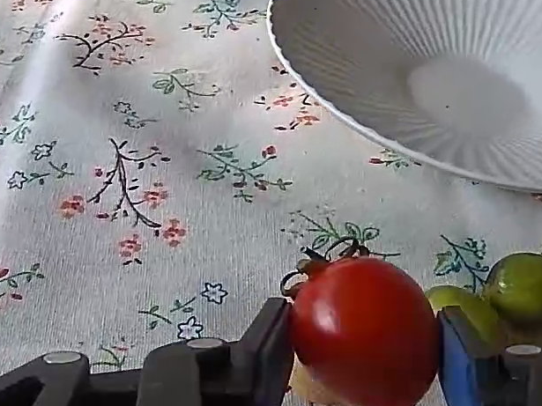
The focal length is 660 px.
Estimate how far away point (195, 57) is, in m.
0.325
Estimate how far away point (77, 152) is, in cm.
26.0
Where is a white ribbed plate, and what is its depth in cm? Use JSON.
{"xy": [482, 67], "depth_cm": 34.4}
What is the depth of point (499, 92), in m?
0.331
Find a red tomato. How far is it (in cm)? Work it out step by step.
Pixel: (365, 328)
Edge pixels: (307, 281), (430, 382)
Size in pixels = √((430 − 307)² + (382 − 281)²) = 159 px
Physical size ≈ 3.4 cm
Depth = focal length × physical size ÷ size in pixels = 660 × 3.4 ÷ 159 = 14.1 cm
